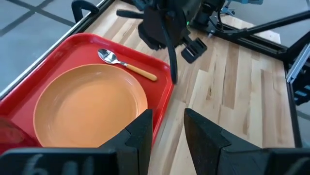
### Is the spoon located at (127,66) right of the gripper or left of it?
The answer is left.

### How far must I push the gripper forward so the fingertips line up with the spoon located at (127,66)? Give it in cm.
Looks like 37 cm.

